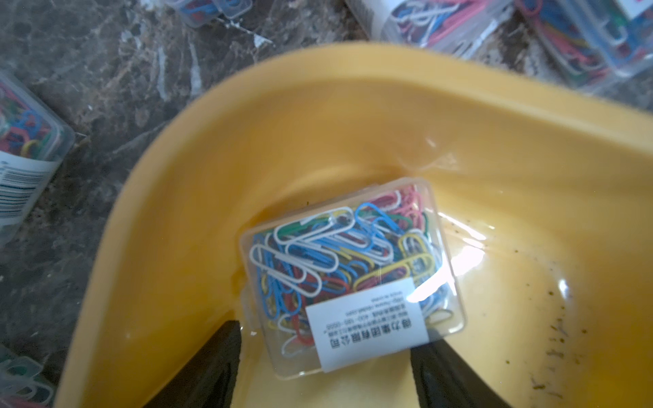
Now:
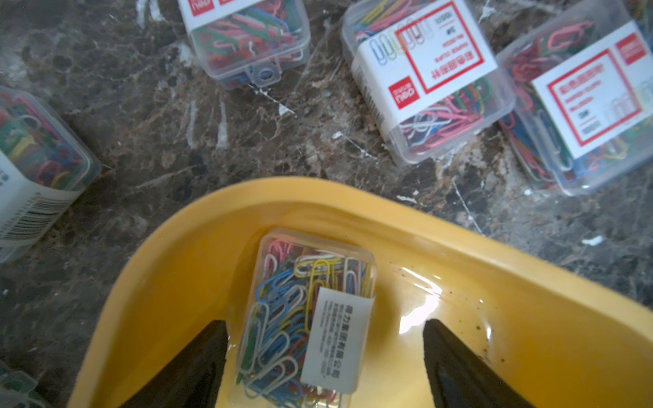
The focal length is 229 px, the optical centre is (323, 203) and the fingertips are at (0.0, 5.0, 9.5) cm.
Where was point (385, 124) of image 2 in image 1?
[375, 22]
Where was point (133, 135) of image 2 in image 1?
[103, 96]
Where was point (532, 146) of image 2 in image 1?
[569, 26]
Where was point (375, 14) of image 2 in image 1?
out of view
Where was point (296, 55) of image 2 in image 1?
out of view
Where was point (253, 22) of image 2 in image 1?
out of view
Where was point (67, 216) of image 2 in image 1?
[49, 193]
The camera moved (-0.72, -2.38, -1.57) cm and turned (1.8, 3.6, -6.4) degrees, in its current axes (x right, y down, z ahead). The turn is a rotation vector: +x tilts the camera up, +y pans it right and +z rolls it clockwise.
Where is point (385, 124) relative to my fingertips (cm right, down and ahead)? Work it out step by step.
Match in image 1: (375, 22)
Lens distortion: small
Without the rotation = (375, 22) rotated by (-1.8, -3.6, 6.4) degrees = (378, 42)
Disparity in y = 42 - 124 = -82 px
Pixels from centre = 42 - 203 = -161 px
Depth = (focal length × move down - pixels from centre × move ahead) / disparity = (229 × (-2.38) - (-161) × (-1.57)) / (-82) = (-545.02 - 252.77) / (-82) = -797.79 / (-82) = 9.7 cm
Right of the camera ≈ 2.6 cm
Down from the camera ≈ -3.1 cm
Offset = (right, down, depth) - fingertips = (2.6, -3.1, 9.7) - (0.0, 5.0, 9.5) = (2.6, -8.1, 0.2) cm
If I closed now, would that point be between the fingertips? no
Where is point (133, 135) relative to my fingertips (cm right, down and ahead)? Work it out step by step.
Match in image 1: (103, 96)
Lens distortion: small
Without the rotation = (103, 96) rotated by (-1.8, -3.6, 6.4) degrees = (92, 73)
Disparity in y = 73 - 135 = -62 px
Pixels from centre = 73 - 203 = -130 px
Depth = (focal length × move down - pixels from centre × move ahead) / disparity = (229 × (-2.38) - (-130) × (-1.57)) / (-62) = (-545.02 - 204.1) / (-62) = -749.12 / (-62) = 12.1 cm
Right of the camera ≈ -10.1 cm
Down from the camera ≈ -3.4 cm
Offset = (right, down, depth) - fingertips = (-10.1, -3.4, 12.1) - (0.0, 5.0, 9.5) = (-10.1, -8.4, 2.6) cm
If I closed now, would that point be between the fingertips? no
